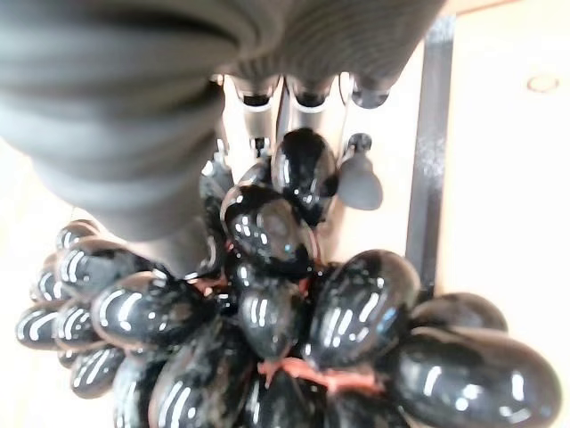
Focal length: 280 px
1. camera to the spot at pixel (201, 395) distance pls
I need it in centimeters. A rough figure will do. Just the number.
8
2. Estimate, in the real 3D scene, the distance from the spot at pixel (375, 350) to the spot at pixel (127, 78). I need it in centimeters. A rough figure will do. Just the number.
9
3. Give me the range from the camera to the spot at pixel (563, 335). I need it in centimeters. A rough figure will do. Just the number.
13
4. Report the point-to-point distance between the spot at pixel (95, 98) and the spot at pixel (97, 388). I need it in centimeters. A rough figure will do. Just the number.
10
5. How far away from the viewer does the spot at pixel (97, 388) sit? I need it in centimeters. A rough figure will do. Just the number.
10
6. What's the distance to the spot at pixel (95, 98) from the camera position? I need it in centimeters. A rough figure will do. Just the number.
5
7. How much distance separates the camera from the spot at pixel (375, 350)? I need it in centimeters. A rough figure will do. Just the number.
9
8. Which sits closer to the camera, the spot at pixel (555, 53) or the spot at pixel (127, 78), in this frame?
spot at pixel (127, 78)
